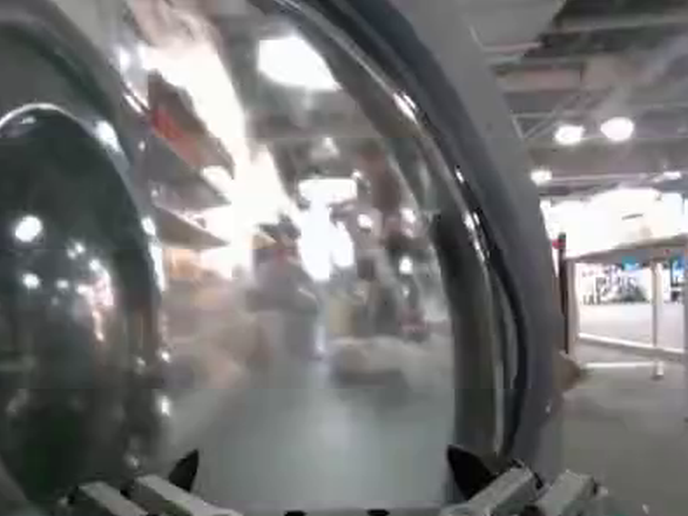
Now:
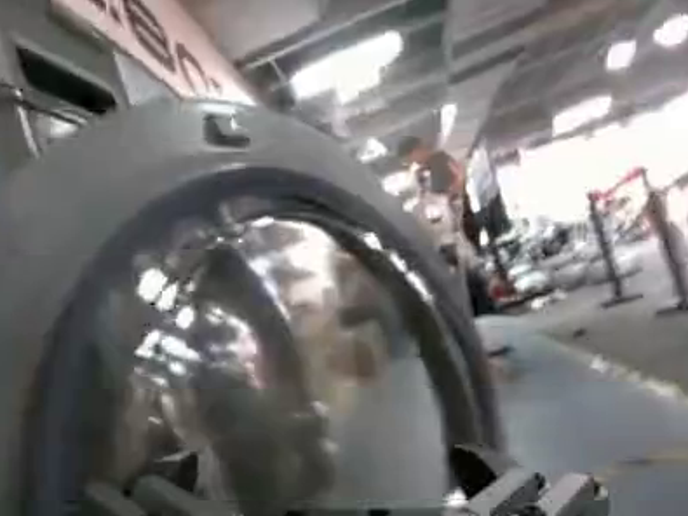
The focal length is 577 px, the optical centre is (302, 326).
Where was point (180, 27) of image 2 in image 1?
out of view
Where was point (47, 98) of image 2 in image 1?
out of view
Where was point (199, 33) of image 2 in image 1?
out of view
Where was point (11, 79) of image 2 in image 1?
out of view
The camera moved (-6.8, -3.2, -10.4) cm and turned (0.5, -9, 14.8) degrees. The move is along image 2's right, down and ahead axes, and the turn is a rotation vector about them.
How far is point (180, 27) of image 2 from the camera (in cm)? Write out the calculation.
In image 1: out of view, so can't triangulate
Estimated depth ~ 455.3 cm
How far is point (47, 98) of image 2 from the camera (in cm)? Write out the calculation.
In image 1: out of view, so can't triangulate
Estimated depth ~ 48.1 cm
